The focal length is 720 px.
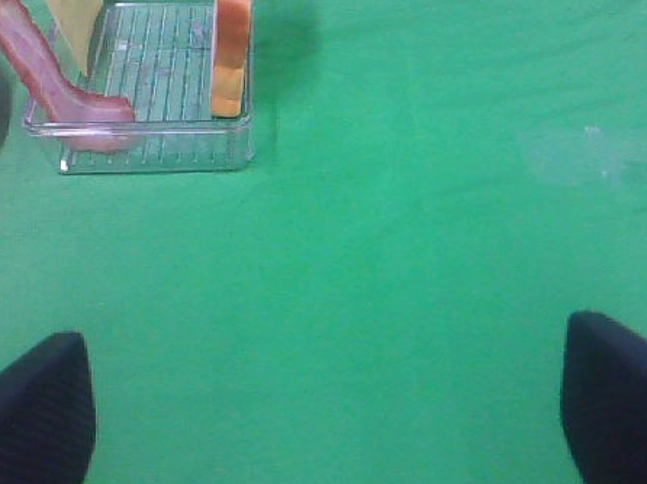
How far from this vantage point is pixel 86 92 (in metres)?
0.471

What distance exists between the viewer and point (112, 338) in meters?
0.383

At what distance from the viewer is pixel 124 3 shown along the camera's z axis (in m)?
0.539

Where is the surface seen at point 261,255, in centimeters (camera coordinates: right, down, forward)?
(-3.5, 0.8, 41.5)

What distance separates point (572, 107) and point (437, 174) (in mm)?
115

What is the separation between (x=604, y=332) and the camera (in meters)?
0.110

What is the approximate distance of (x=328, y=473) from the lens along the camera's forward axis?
13.69 inches

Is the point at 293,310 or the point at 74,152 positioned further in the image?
the point at 74,152

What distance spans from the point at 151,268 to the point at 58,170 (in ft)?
0.319

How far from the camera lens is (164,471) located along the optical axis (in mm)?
346

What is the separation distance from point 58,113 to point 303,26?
0.635ft

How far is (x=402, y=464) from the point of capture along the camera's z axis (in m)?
0.351

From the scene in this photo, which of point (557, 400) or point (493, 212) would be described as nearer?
point (557, 400)

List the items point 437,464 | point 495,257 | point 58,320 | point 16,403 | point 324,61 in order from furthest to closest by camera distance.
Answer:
point 324,61
point 495,257
point 58,320
point 437,464
point 16,403

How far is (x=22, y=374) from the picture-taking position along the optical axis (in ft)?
0.331

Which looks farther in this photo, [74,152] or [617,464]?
[74,152]

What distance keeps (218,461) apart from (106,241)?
14.4 cm

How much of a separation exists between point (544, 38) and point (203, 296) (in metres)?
0.320

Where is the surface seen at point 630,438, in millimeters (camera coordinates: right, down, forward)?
(41, 26, 102)

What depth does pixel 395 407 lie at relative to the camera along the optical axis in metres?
0.366

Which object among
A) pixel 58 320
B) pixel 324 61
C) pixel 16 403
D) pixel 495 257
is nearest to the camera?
pixel 16 403

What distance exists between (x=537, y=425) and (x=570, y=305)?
0.242ft

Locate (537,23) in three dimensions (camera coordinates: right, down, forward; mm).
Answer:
(161, -165, 540)
